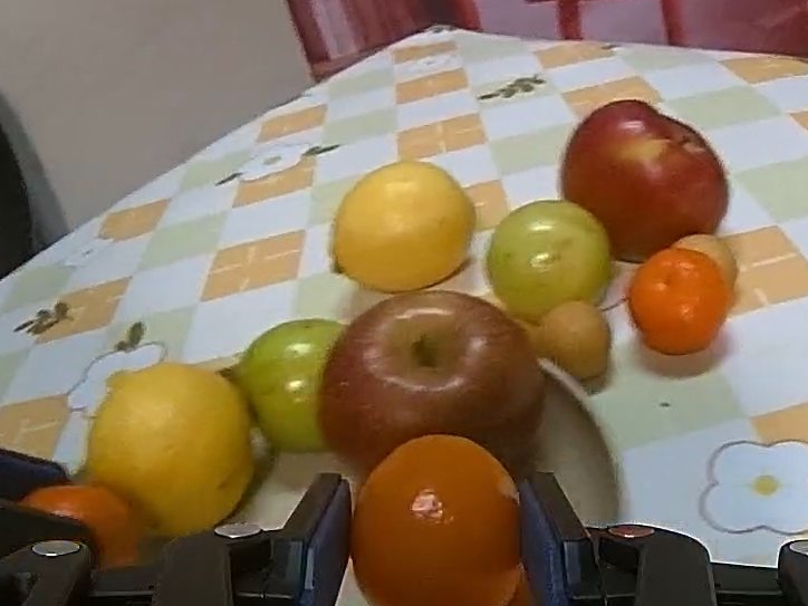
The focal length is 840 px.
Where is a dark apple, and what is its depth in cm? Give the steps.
Position in the image: (643, 171)
Endpoints: (587, 116), (694, 233)
Apparent size = √((694 - 587)² + (233 - 116)²) = 159 px
Physical size ≈ 6.2 cm
Distance from the camera = focal length × physical size / apparent size = 840 × 6.2 / 159 = 32.8 cm
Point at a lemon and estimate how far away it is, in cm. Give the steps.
Position in the image: (402, 231)
Endpoints: (333, 227), (474, 227)
Apparent size = 474 - 333 = 141 px
Physical size ≈ 6.0 cm
Distance from the camera = focal length × physical size / apparent size = 840 × 6.0 / 141 = 35.7 cm
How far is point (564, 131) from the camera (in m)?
0.474
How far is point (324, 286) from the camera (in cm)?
39.5
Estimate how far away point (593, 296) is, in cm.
30.2
